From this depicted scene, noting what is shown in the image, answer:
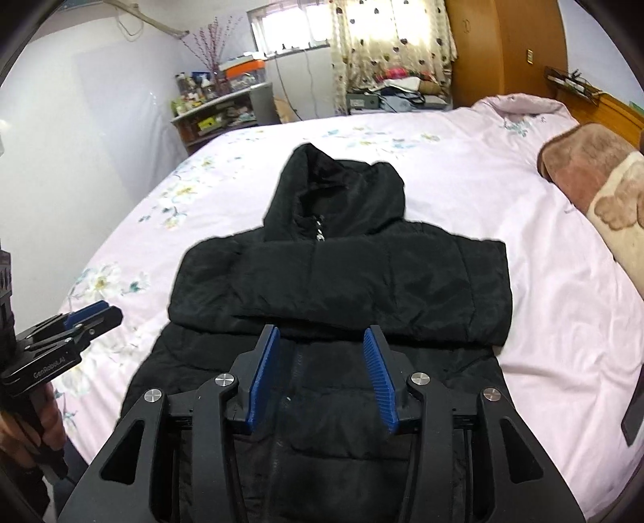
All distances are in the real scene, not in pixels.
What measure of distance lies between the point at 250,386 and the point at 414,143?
83.2 centimetres

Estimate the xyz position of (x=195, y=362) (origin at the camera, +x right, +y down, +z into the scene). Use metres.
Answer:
(-0.167, 0.124, 0.283)

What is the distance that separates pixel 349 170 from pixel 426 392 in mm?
546

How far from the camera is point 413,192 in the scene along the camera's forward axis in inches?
19.40

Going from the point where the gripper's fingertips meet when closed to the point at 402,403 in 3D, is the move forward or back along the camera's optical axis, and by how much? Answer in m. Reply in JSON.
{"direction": "back", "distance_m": 0.063}

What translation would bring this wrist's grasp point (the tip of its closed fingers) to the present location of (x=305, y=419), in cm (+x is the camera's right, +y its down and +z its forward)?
(-1.6, 11.5, 8.8)

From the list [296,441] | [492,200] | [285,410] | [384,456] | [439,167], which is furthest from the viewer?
[439,167]

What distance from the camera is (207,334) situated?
309mm

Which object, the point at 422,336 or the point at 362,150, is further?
the point at 362,150

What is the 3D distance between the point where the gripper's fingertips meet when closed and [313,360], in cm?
15.6

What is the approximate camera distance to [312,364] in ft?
0.875

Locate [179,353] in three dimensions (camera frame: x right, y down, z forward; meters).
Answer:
(-0.199, 0.118, 0.293)

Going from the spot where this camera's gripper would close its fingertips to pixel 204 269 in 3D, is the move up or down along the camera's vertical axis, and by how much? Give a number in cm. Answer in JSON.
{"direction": "up", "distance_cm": 3.7}

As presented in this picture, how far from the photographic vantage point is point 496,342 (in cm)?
23.0

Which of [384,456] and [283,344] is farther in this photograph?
[283,344]

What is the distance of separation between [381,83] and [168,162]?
1642mm

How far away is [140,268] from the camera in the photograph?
0.466 meters

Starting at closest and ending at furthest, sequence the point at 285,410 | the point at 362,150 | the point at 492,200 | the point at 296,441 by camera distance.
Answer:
the point at 296,441
the point at 285,410
the point at 492,200
the point at 362,150

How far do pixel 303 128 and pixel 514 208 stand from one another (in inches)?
35.90

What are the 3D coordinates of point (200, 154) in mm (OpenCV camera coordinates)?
(-532, -510, 914)

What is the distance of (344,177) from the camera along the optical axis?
531 millimetres

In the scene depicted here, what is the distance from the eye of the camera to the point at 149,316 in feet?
1.259

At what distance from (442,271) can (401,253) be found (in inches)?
2.22

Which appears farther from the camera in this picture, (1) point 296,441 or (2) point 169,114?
(2) point 169,114

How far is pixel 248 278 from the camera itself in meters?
0.317

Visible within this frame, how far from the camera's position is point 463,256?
27.9 cm

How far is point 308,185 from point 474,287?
1.202 feet
